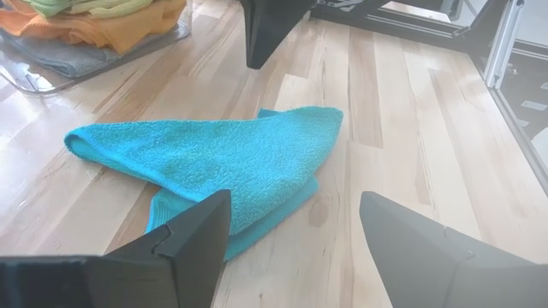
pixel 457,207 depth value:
10.9 in
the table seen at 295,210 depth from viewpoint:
9.8 in
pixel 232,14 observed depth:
19.1 in
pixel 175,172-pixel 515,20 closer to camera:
Pixel 175,172
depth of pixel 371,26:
20.3 in
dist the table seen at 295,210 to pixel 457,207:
6.6 in
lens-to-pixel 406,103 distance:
15.1 in
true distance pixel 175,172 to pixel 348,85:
10.8 in
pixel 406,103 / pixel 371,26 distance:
8.4 in
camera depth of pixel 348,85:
15.4 in
